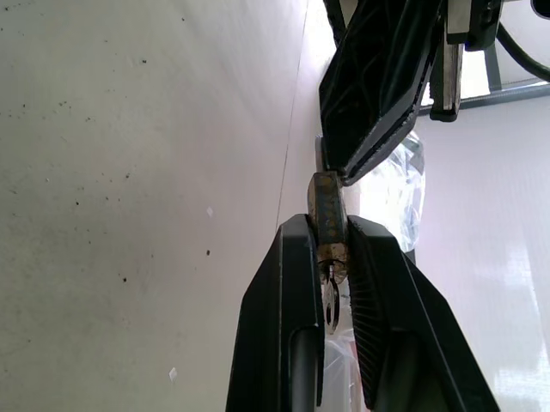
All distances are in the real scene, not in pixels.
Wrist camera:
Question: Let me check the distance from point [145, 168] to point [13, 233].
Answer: 7.7 centimetres

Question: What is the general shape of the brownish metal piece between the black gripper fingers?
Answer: A narrow block with rounded corners

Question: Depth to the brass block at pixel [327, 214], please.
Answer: 9.0 centimetres

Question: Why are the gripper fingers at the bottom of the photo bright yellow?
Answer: They aren't yellow; the gripper fingers are black.

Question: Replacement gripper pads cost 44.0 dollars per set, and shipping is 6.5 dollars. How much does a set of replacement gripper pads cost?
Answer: A set of replacement gripper pads costs 44.0 dollars.

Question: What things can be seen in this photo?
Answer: Black gripper fingers, a brownish metal piece, another black gripper, clear plastic, and a pale speckled surface

